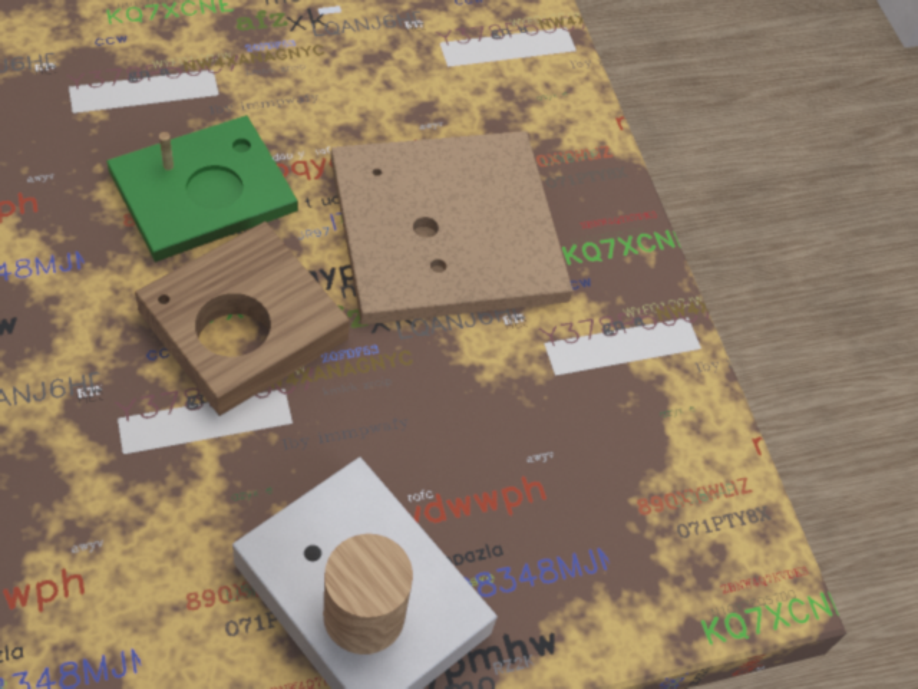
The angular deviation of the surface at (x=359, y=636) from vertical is 0°.
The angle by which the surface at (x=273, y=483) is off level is 0°.
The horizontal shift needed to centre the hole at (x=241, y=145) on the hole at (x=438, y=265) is 4 inches.
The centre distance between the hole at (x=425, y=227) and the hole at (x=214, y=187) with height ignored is 4 inches.
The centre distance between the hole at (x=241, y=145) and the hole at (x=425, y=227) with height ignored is 4 inches.
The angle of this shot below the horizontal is 57°.
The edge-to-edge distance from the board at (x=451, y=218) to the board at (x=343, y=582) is 3 inches.
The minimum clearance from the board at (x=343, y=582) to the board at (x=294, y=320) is 2 inches.
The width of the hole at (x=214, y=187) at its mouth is 1 inch.
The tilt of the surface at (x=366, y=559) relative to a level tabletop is 0°.
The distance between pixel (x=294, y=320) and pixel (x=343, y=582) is 6 inches.
